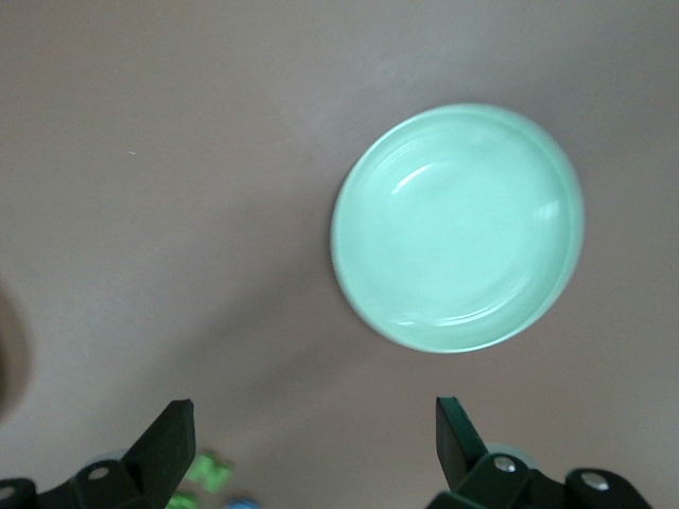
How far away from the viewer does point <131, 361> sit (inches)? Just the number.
14

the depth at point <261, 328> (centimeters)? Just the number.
36

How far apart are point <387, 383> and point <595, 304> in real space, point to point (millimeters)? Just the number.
201

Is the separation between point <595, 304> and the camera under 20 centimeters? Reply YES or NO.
NO

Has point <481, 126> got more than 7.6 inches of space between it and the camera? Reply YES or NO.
YES

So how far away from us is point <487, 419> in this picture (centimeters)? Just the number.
39

